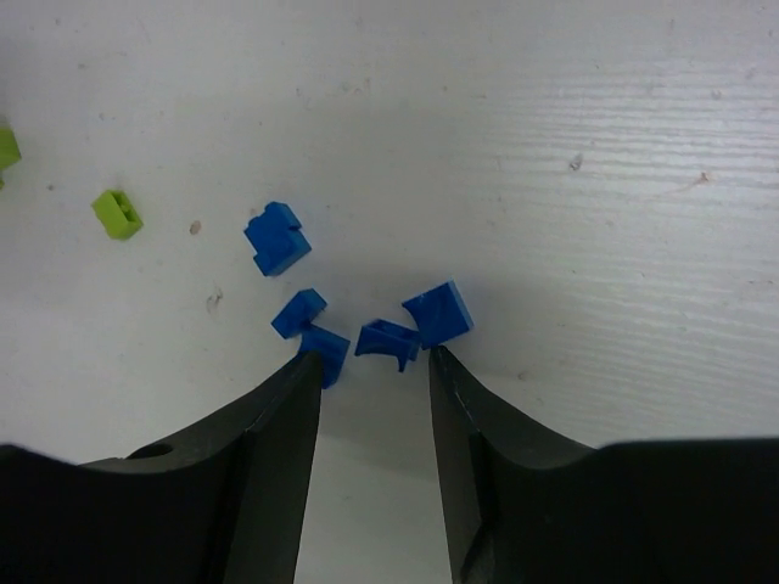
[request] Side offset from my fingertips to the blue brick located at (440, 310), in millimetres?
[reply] right: 20 millimetres
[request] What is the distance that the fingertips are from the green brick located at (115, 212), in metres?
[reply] approximately 0.112 metres
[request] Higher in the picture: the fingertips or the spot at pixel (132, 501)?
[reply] the fingertips
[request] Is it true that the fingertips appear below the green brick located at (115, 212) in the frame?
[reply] yes
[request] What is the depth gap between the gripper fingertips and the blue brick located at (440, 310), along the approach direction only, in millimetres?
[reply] approximately 9 millimetres
